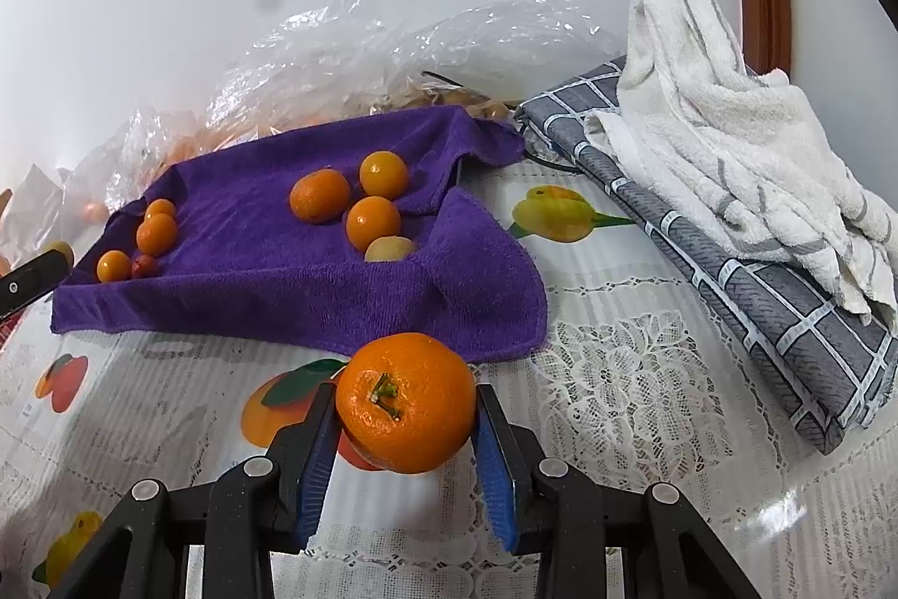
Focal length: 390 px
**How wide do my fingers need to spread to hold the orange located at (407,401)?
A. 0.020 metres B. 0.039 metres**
B

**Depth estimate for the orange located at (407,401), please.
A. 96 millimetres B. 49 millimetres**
A

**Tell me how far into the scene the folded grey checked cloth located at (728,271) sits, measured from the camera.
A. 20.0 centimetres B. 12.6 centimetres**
B

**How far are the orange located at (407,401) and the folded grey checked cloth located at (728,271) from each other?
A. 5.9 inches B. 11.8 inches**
A

